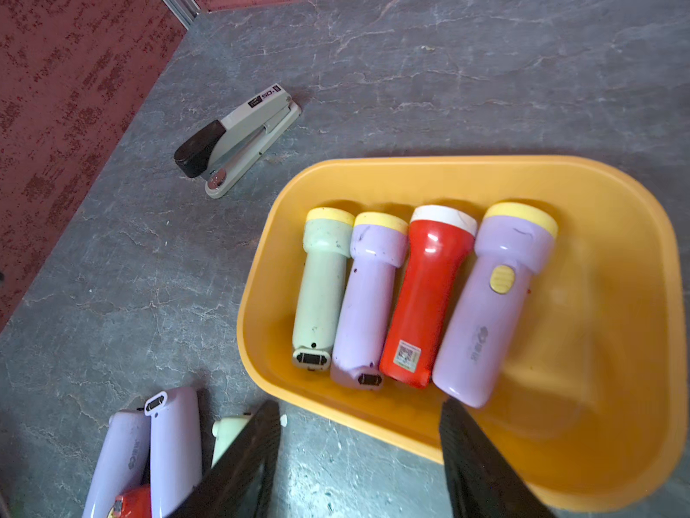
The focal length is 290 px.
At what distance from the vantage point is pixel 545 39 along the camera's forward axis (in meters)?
0.26

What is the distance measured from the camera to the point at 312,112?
354 mm

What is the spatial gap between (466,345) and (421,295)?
0.04 m

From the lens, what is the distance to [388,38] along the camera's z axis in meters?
0.34

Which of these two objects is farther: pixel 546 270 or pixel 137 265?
pixel 137 265

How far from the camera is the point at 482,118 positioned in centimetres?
26.2

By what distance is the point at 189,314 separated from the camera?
0.33 m

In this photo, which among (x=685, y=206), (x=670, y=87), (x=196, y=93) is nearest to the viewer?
(x=685, y=206)

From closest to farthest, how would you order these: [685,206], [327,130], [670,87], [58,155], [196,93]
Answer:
[685,206], [670,87], [327,130], [196,93], [58,155]

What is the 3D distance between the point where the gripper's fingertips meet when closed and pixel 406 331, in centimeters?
10.8

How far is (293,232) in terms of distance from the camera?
25.2 cm

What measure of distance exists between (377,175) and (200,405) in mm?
261

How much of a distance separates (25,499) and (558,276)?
22.52 inches

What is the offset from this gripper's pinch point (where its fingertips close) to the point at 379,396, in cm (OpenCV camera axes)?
(1.9, 3.7, 10.0)

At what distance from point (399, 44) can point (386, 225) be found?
244mm

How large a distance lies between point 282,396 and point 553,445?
0.532ft

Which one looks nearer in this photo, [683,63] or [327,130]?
[683,63]

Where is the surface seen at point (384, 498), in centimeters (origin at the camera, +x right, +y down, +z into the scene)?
(2.8, 15.5, 20.4)

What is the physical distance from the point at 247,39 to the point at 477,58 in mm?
370

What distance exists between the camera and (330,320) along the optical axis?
224mm

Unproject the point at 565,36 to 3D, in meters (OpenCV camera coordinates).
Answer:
(0.202, -0.189, 0.254)

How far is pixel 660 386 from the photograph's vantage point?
12.2 centimetres

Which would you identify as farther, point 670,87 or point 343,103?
point 343,103

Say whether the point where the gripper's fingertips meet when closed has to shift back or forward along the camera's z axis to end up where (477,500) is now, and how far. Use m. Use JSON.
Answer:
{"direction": "back", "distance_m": 0.020}

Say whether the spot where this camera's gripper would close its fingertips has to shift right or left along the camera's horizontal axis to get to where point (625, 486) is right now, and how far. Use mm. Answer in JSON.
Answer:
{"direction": "right", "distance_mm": 110}

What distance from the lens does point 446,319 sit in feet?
0.70

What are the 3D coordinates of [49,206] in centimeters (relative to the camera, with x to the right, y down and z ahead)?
(-51.4, -8.5, 52.3)
